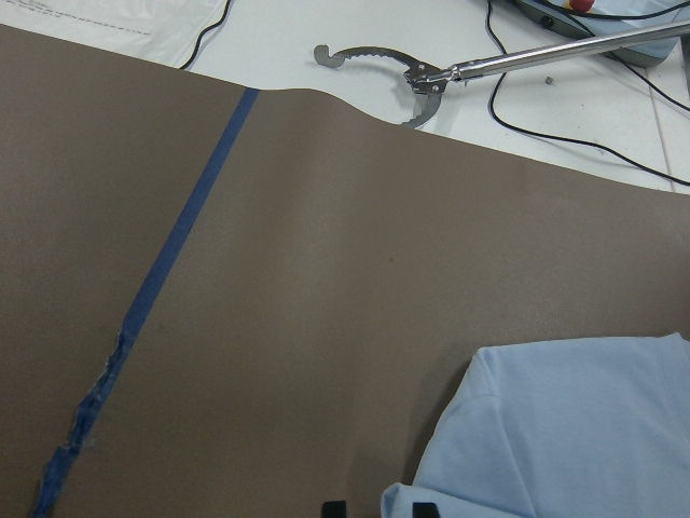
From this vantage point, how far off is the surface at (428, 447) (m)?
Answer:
0.235 m
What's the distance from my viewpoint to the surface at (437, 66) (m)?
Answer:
0.582 m
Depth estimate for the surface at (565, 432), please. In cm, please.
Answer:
25.0 cm
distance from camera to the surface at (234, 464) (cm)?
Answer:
22.1 cm
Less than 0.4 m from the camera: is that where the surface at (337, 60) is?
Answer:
no
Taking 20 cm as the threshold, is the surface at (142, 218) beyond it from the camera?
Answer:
yes
